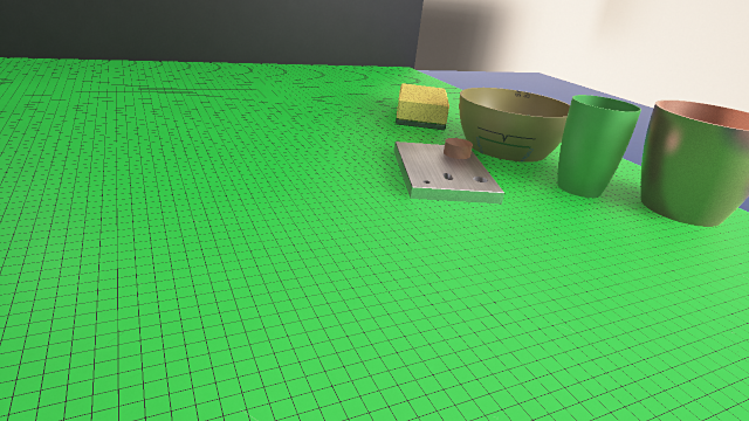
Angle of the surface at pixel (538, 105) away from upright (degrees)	9
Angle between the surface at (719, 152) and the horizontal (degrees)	86
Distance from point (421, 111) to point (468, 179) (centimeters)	18.3
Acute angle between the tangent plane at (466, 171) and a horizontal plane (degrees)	0
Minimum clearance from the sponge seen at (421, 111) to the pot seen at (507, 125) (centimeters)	2.0
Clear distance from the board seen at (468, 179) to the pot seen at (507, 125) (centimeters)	1.6
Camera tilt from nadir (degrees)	64
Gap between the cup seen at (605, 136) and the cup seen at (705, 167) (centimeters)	1.0
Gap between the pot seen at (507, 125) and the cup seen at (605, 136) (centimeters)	2.4
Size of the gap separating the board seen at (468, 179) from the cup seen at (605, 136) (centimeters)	6.6
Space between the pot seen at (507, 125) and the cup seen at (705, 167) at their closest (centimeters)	7.3
